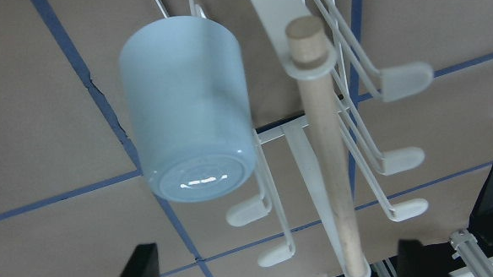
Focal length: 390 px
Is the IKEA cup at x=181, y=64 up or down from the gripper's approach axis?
up
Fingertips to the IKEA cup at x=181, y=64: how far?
roughly 0.095 metres
